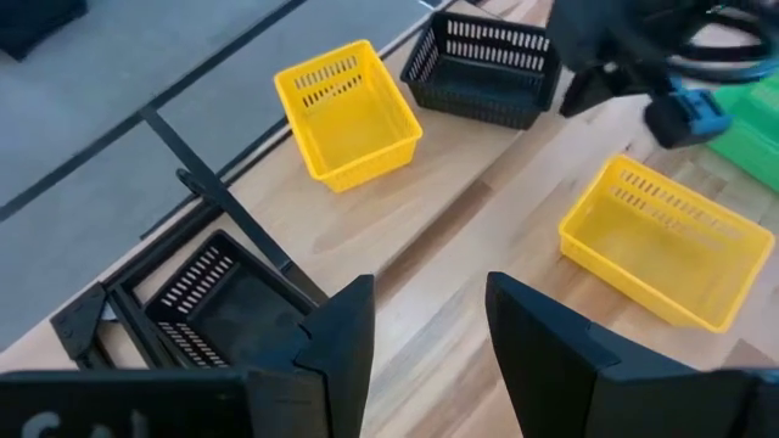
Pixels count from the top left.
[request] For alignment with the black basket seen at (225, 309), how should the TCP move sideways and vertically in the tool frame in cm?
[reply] 19.7 to the left and 18.4 down
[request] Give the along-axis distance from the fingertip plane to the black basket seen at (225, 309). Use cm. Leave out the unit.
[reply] 27.8
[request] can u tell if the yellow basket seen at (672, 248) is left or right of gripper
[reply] right
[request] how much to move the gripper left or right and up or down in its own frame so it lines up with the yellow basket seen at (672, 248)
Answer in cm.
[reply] 28.0 to the right and 10.9 down
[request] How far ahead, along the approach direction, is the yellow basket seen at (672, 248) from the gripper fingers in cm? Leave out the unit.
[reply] 27.7
